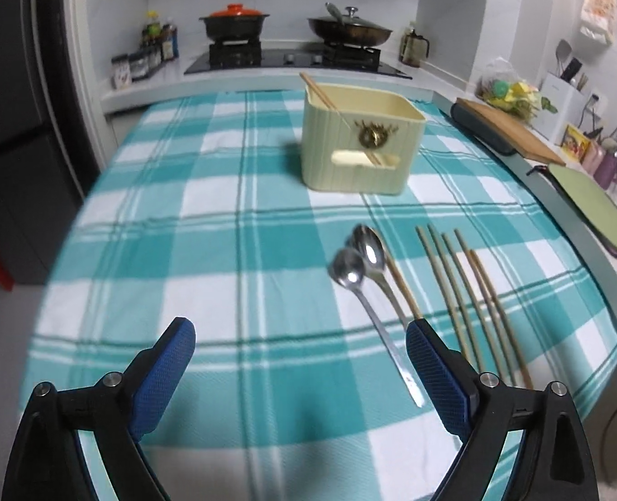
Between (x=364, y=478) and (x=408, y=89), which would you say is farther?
(x=408, y=89)

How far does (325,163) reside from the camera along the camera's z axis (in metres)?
0.352

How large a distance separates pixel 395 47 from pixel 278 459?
5.059 feet

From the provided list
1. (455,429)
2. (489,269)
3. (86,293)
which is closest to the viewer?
(455,429)

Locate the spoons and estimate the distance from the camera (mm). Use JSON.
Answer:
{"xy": [357, 261], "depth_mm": 283}

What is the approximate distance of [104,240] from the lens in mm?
291

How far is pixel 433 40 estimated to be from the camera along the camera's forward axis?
0.890m

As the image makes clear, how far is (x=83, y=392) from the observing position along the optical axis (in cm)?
5.5

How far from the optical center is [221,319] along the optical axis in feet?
0.807

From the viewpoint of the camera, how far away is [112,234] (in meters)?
0.299

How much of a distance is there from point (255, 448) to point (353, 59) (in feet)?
3.592

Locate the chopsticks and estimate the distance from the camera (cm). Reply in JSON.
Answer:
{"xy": [473, 302], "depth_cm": 27.9}

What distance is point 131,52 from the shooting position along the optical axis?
65.3 cm

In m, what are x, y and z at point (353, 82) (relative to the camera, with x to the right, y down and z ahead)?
(0.133, -0.475, 0.686)

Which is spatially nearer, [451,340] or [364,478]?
[364,478]

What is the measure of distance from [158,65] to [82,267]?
34.62 inches

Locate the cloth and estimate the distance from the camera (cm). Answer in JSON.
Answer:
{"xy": [219, 234], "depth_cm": 31.7}

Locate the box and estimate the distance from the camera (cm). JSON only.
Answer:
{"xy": [357, 144], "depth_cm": 33.0}

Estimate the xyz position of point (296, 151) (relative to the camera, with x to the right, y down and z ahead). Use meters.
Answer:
(-0.020, -0.168, 0.455)

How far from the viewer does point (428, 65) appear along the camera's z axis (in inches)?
38.65

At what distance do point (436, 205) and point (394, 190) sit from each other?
0.236 feet
